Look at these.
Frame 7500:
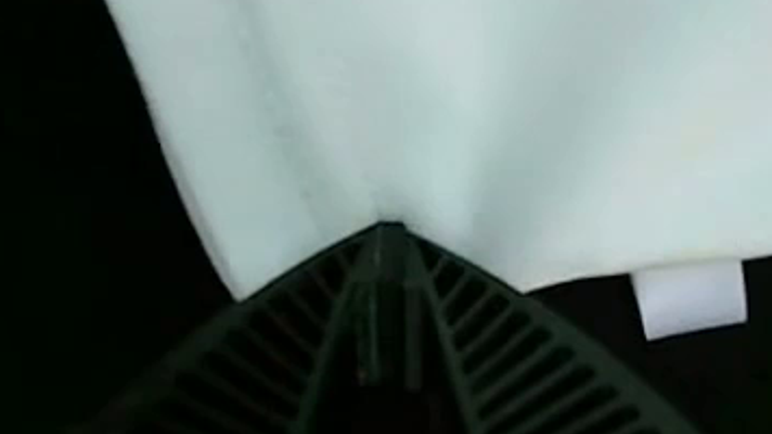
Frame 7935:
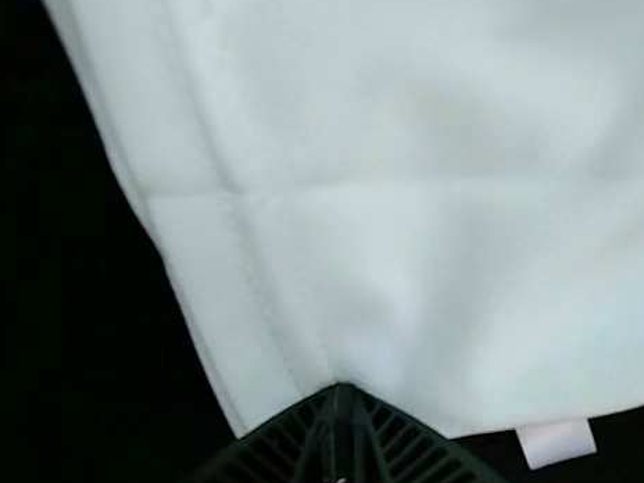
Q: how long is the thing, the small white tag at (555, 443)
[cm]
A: about 1.7 centimeters
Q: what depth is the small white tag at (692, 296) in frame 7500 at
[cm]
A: about 16.1 centimeters
